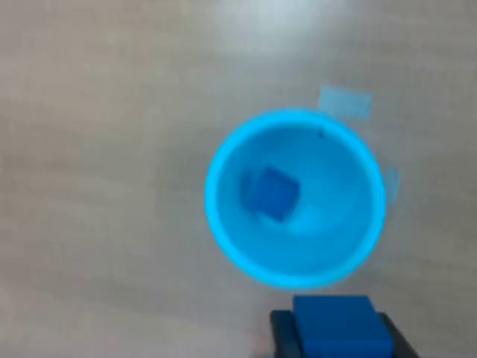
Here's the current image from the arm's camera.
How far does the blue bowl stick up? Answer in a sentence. Its top is 0.075m up.
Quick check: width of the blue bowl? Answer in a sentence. I'd say 0.101m.
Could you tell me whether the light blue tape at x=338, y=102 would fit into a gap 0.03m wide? Yes
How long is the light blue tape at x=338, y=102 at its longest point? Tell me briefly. close to 0.034m
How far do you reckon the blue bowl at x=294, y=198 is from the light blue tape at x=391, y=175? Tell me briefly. ~0.069m
